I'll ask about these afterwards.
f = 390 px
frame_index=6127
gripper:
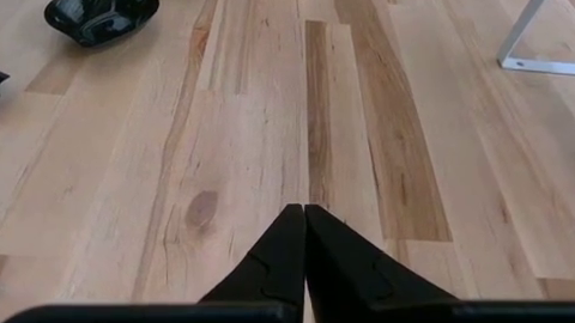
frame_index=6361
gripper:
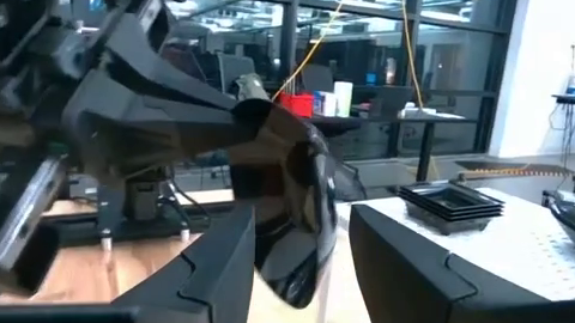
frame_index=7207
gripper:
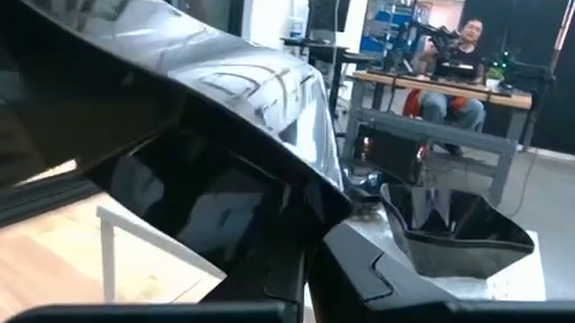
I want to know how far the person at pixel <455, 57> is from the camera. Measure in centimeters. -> approximately 316.1 centimetres
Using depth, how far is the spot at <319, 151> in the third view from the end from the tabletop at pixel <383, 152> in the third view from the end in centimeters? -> approximately 4.7 centimetres
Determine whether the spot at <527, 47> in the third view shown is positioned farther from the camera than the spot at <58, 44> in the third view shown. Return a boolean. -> true
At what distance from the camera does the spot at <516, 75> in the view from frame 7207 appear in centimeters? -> approximately 290.2 centimetres
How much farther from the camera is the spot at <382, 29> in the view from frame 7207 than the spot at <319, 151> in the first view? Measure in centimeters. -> 458.9 centimetres
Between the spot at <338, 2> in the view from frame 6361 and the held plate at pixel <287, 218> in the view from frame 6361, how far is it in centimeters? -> approximately 418.5 centimetres
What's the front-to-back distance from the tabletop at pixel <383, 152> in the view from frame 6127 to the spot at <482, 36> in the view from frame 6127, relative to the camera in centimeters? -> approximately 11.2 centimetres
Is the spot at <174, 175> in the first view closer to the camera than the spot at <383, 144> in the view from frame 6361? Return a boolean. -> true
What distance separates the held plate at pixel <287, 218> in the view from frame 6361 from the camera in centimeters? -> approximately 17.1 centimetres
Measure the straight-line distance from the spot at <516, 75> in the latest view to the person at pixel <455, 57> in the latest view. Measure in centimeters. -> approximately 47.4 centimetres
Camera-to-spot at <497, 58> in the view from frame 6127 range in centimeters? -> approximately 37.1 centimetres
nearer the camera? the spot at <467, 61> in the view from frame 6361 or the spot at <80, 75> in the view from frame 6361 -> the spot at <80, 75> in the view from frame 6361
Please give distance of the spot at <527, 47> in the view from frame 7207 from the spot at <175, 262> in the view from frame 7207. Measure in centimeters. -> approximately 477.1 centimetres
